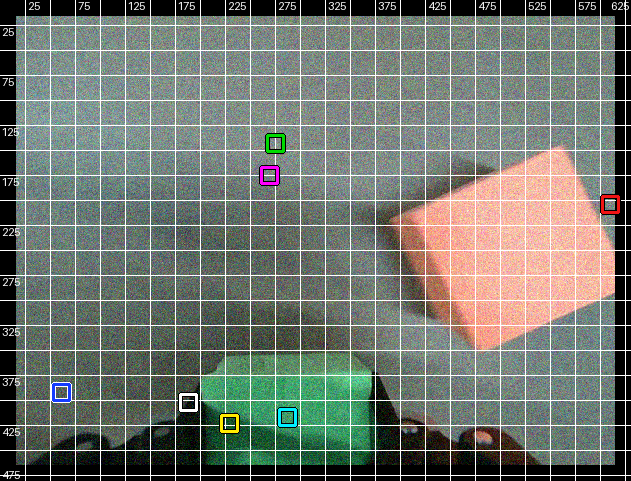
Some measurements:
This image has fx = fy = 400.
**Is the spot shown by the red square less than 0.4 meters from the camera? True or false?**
True

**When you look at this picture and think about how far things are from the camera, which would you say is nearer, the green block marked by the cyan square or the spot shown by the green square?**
The green block marked by the cyan square

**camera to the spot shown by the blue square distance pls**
0.22 meters

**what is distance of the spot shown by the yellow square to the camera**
0.13 meters

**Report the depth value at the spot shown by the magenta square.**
0.21 meters

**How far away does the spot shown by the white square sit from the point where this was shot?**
0.13 meters

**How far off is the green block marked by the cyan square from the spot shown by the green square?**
0.14 meters

